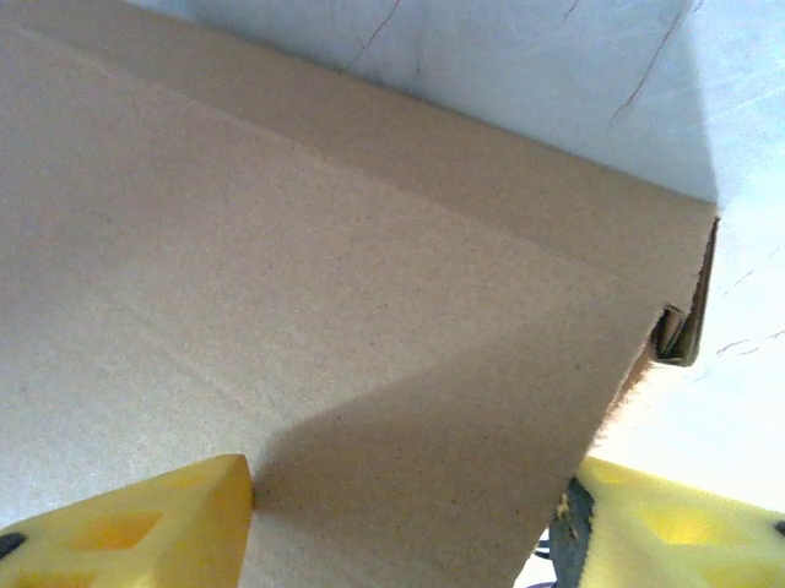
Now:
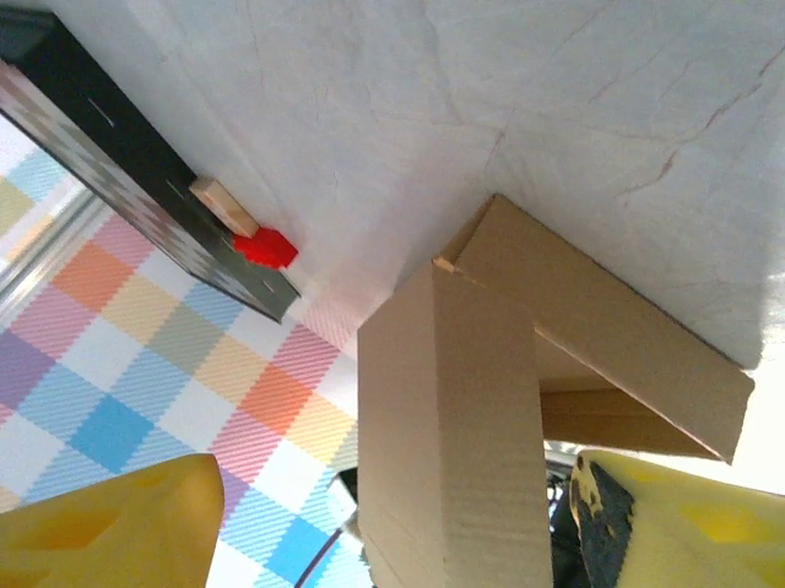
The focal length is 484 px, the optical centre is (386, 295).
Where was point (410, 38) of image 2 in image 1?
out of view
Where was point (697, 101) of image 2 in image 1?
out of view
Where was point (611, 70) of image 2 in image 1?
out of view
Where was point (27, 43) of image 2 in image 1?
out of view
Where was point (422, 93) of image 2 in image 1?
out of view
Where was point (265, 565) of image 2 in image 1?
out of view
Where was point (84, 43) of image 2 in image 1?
out of view
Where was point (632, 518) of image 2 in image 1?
on the gripper
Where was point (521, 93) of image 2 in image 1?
out of view
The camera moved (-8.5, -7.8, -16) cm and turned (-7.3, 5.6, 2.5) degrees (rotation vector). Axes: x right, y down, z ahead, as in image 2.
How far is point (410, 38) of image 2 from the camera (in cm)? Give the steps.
Match in image 1: out of view, so can't triangulate
Depth ≈ 15.6 cm
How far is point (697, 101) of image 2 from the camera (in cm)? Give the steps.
Match in image 1: out of view, so can't triangulate
Depth ≈ 12.1 cm
